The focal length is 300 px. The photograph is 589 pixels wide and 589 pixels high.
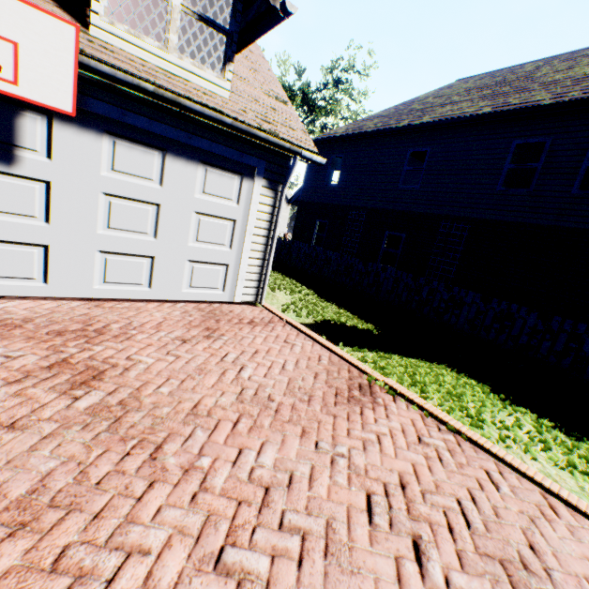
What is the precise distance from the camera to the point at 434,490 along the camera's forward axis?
2.77m

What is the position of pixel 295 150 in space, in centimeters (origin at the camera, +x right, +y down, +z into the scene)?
(2, -284, 595)

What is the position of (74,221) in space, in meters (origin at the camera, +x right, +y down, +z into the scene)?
(-3.41, -1.13, 4.66)

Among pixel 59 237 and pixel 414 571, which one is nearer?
pixel 414 571

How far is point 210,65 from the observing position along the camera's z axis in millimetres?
6210

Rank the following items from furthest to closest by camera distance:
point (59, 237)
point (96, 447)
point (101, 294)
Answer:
point (101, 294) → point (59, 237) → point (96, 447)

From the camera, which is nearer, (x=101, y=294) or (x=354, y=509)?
(x=354, y=509)

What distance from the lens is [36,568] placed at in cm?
160

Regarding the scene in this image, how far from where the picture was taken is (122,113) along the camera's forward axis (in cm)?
456

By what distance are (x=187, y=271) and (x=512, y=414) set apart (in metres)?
6.03

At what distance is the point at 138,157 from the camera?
4.88 metres

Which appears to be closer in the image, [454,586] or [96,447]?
[454,586]

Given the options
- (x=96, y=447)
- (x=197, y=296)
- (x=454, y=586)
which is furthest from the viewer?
(x=197, y=296)

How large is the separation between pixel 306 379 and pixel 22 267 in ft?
14.8

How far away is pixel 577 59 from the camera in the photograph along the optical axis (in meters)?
11.6

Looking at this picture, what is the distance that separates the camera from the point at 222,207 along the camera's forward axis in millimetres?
5932

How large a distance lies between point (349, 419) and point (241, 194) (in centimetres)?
465

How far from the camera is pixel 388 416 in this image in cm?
378

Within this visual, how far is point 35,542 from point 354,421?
2.85 m

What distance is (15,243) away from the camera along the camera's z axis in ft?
14.2

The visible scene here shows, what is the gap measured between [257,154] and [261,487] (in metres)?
5.63

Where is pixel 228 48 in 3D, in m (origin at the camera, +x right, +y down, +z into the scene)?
(-1.17, -4.34, 5.32)

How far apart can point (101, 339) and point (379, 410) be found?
380 cm
